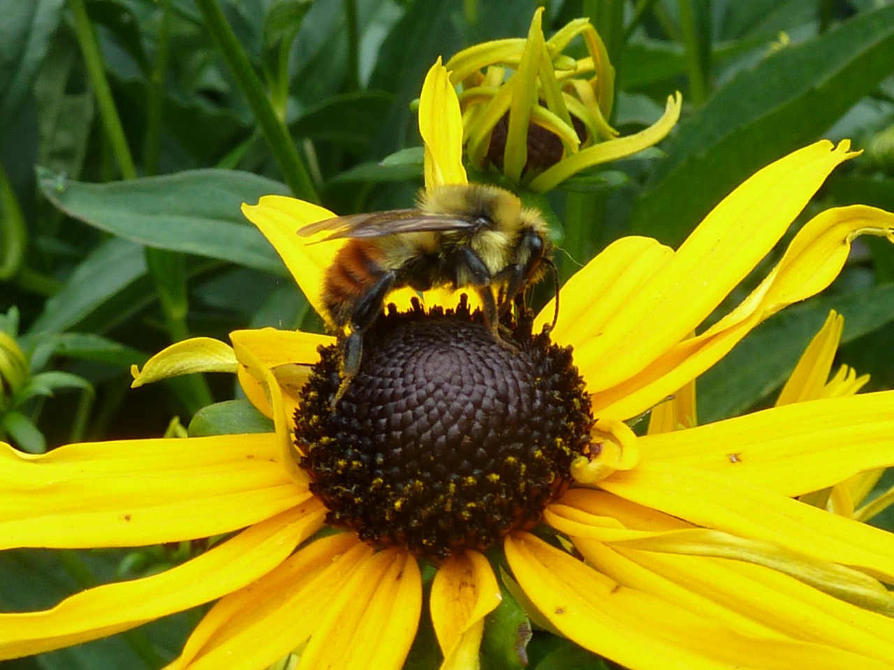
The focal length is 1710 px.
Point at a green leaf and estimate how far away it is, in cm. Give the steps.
Location: (175, 213)
Edge pixels: (43, 191), (277, 255)
Size in the image = sqrt((277 - 43)^2 + (255 - 191)^2) = 243 px
True size: about 1.9 cm
Depth = focal length * true size / size in the image = 1710 * 1.9 / 243 = 13.4 cm
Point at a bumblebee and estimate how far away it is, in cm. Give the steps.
Location: (431, 257)
Edge pixels: (323, 289), (546, 225)
Size in the image = sqrt((546 - 323)^2 + (289 - 225)^2) = 232 px
True size: about 1.5 cm
Depth = focal length * true size / size in the image = 1710 * 1.5 / 232 = 11.1 cm
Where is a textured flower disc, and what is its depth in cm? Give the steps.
Location: (443, 433)
Edge pixels: (303, 459), (587, 400)
Size in the image = sqrt((587 - 303)^2 + (459 - 400)^2) = 290 px
True size: about 1.8 cm
Depth = focal length * true size / size in the image = 1710 * 1.8 / 290 = 10.6 cm
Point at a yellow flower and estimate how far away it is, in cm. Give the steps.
Location: (545, 105)
Edge pixels: (452, 80), (666, 134)
Size in the image = sqrt((666 - 452)^2 + (134 - 80)^2) = 221 px
True size: about 1.6 cm
Depth = focal length * true size / size in the image = 1710 * 1.6 / 221 = 12.4 cm
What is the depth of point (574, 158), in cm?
12.0
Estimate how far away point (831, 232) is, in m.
0.11
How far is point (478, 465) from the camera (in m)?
0.10
